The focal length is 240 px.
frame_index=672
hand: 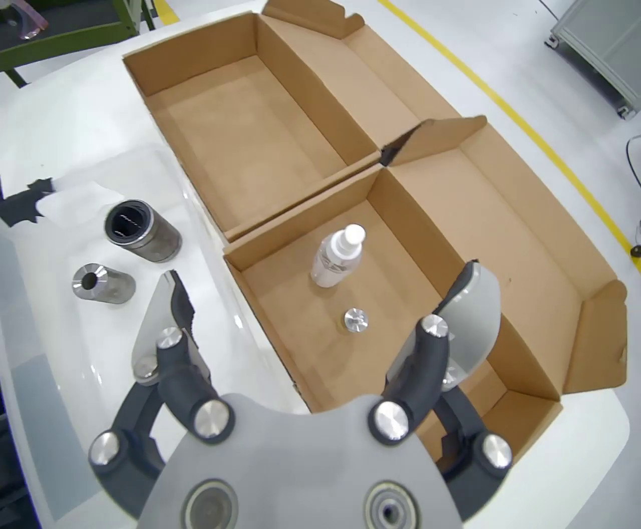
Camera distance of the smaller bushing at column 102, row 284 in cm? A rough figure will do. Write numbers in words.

Twenty-three centimetres.

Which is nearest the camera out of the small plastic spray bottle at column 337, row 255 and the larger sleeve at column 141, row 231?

The small plastic spray bottle.

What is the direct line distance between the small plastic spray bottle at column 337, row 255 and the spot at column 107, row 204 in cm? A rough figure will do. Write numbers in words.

Thirty-three centimetres.

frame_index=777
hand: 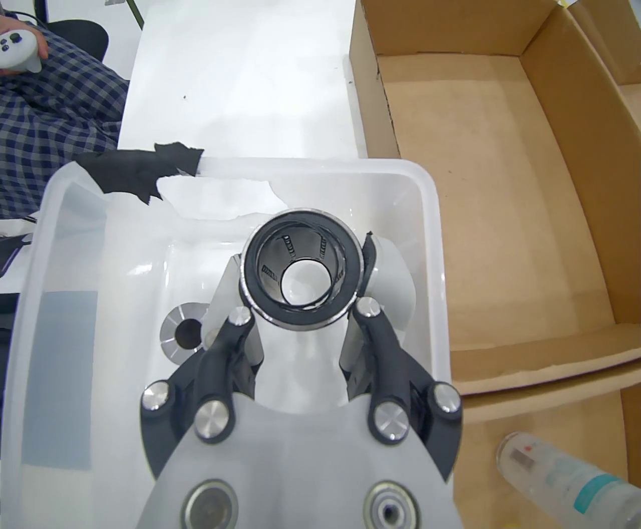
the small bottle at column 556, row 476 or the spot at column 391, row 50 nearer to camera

The small bottle at column 556, row 476.

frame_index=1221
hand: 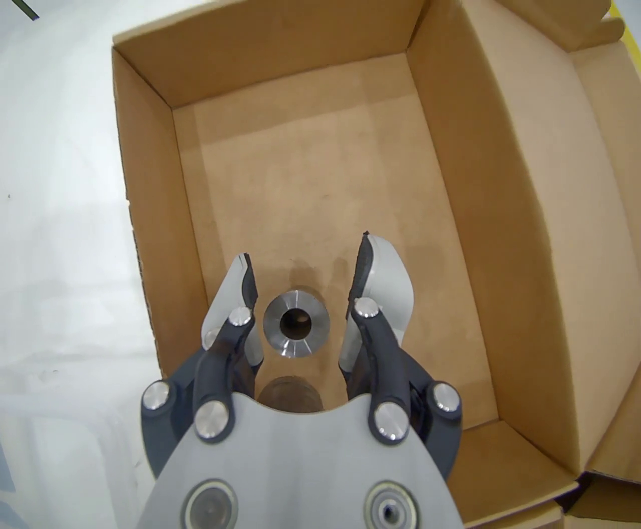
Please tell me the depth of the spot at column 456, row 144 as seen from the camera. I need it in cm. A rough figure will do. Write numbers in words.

Sixteen centimetres.

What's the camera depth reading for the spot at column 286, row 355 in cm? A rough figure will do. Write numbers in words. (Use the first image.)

Twenty-six centimetres.

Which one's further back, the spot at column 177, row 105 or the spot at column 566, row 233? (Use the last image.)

The spot at column 177, row 105.

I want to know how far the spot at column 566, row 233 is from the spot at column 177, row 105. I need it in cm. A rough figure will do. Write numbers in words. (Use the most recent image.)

Twenty-eight centimetres.

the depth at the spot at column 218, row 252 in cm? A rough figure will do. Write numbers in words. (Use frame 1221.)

Nineteen centimetres.

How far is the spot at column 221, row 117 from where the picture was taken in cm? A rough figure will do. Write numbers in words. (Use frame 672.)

Thirty-six centimetres.

